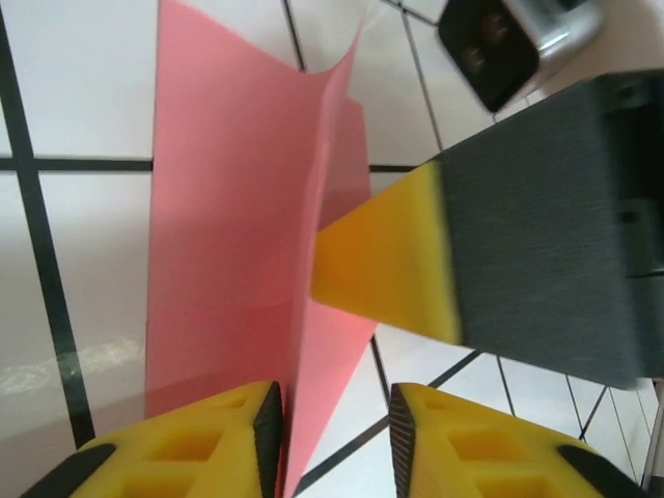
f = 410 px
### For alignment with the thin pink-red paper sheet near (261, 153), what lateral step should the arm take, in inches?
left 1.0

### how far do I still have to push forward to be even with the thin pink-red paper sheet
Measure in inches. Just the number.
2.8

